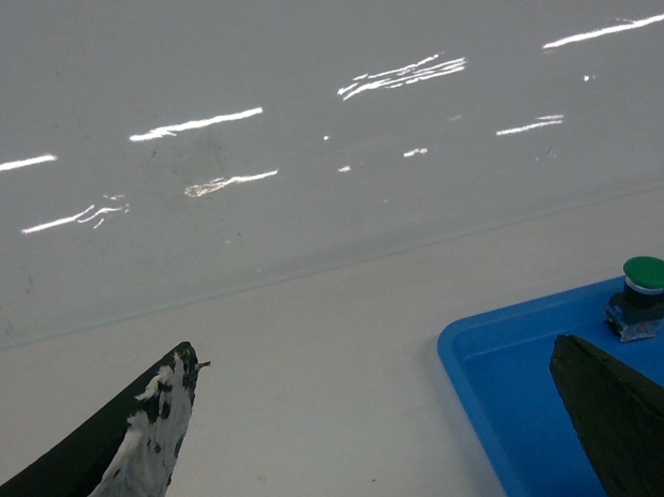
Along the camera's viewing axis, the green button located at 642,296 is 35.3 cm out.
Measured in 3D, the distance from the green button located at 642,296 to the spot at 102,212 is 56.8 cm.
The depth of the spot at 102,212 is 52.5 cm.
